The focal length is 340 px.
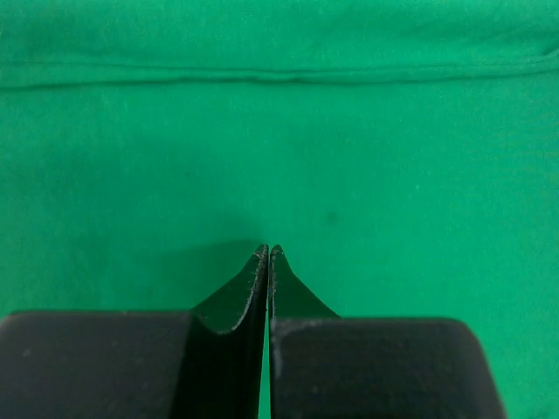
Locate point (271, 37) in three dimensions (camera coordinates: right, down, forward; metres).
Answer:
(-0.006, -0.080, 0.154)

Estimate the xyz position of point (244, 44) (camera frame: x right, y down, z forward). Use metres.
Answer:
(-0.018, -0.075, 0.152)

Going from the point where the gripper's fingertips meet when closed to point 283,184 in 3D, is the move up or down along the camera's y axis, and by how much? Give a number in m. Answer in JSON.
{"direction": "up", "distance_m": 0.038}

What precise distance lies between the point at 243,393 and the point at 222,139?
11.7 cm

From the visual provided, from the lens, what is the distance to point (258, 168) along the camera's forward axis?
16.3 cm

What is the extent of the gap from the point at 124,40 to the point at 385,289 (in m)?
0.173

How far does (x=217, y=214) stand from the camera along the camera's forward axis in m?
0.160

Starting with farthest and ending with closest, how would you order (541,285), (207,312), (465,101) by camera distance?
(541,285), (465,101), (207,312)

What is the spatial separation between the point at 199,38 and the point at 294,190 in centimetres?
8.0

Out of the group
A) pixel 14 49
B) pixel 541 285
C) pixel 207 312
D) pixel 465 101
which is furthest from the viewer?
pixel 541 285

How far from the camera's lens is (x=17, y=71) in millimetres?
136

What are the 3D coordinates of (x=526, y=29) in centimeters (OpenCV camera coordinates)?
(13.1, -10.0, 18.4)

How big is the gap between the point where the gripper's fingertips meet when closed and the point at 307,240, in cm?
3.3

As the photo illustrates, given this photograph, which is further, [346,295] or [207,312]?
[346,295]

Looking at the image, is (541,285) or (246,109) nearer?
(246,109)

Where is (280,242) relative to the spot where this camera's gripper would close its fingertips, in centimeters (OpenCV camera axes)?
(0.6, -1.0, 2.1)

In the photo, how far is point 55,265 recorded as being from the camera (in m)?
0.146

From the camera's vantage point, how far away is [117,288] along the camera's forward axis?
15.2 cm

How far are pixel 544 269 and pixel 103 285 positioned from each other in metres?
0.253

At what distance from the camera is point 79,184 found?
0.145 metres

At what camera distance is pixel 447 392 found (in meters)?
0.030

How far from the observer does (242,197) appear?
163 mm

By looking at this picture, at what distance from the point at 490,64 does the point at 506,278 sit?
12.6 centimetres

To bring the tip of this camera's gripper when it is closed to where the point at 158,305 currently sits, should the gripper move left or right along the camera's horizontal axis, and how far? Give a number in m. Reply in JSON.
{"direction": "left", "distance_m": 0.050}

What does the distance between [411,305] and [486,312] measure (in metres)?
0.054

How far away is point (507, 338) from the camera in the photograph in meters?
0.212

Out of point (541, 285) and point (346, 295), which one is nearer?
point (346, 295)
